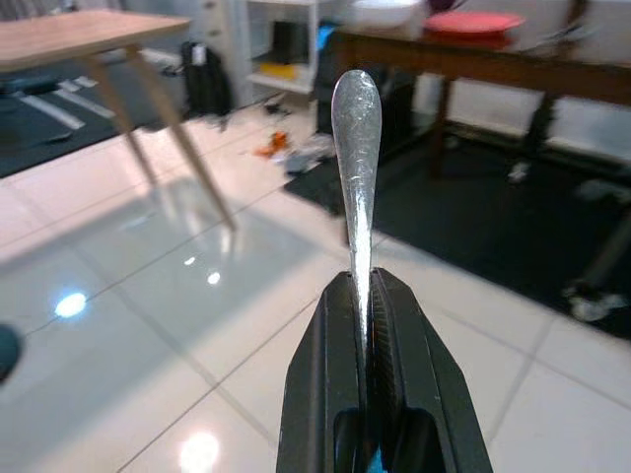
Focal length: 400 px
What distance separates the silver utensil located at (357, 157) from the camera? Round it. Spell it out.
Eleven centimetres
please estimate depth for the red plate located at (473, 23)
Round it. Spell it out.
Eighty-four centimetres
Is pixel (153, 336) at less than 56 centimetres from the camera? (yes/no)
No
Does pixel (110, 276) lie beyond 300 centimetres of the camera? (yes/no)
No
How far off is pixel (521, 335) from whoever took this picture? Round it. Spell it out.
Ninety-five centimetres
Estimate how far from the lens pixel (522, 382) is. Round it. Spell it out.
Eighty-five centimetres
